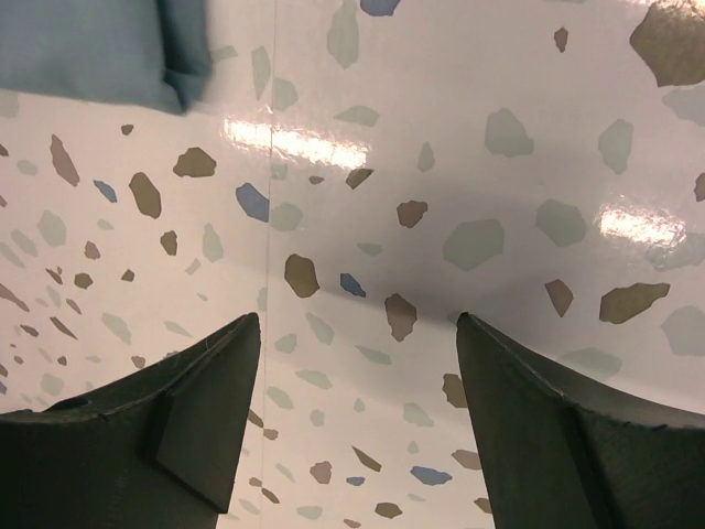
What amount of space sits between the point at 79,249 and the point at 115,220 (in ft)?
0.109

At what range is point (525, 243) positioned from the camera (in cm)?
13.2

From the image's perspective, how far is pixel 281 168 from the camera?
0.480 feet

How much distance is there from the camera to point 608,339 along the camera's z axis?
13.9cm

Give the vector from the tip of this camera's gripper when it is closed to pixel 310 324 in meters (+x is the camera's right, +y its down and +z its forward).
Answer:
(-0.020, 0.004, 0.028)

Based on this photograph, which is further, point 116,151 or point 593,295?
point 116,151

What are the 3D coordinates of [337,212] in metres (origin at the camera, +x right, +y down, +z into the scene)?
(-0.008, -0.020, 0.148)

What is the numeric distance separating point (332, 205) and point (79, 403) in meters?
0.095

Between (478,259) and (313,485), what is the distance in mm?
166

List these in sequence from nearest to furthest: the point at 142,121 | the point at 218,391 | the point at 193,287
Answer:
the point at 218,391, the point at 142,121, the point at 193,287

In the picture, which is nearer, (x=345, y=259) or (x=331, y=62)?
(x=331, y=62)

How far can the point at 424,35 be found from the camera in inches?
4.47

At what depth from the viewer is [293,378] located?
0.646ft

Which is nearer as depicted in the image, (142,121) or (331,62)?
(331,62)

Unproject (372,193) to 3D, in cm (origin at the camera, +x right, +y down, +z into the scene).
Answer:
(0.4, -2.5, 14.0)

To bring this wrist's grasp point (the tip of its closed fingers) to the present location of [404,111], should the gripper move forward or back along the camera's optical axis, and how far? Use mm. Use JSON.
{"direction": "back", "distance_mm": 25}

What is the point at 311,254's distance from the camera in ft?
0.524

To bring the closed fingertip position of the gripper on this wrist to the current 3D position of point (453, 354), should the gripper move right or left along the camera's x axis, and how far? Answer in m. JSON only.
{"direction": "right", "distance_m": 0.036}

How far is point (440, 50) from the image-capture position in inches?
4.49

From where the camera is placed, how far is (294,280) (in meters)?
0.168

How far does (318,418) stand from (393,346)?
0.207 ft

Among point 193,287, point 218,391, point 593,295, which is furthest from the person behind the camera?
point 193,287

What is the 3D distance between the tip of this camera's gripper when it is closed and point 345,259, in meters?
0.024

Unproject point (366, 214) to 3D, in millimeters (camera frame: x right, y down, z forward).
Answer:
(2, -19, 145)

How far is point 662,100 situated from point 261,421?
8.17 inches

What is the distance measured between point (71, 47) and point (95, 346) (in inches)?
6.21

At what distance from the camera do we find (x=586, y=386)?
0.276ft
